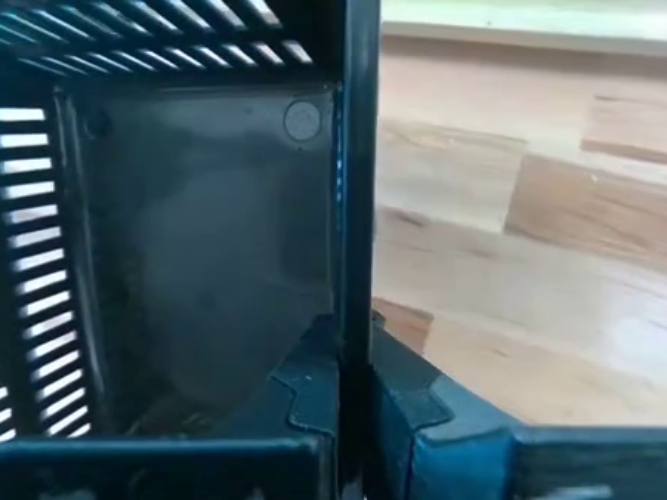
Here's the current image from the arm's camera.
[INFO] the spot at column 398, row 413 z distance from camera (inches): 2.6
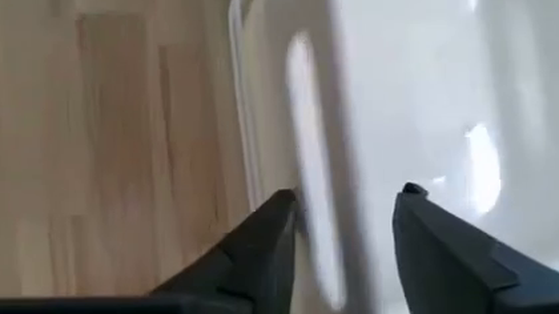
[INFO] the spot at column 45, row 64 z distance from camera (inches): 10.0
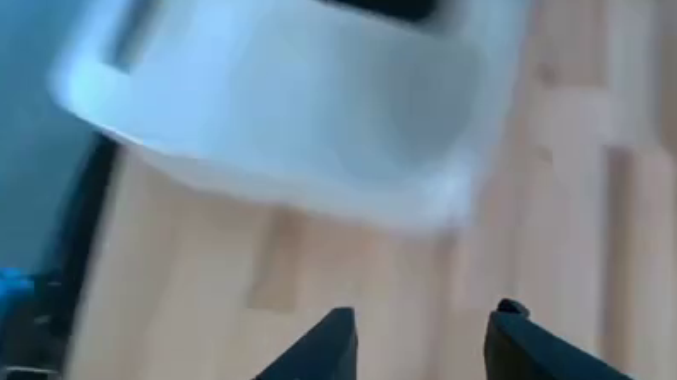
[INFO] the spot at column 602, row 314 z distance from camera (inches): 12.3
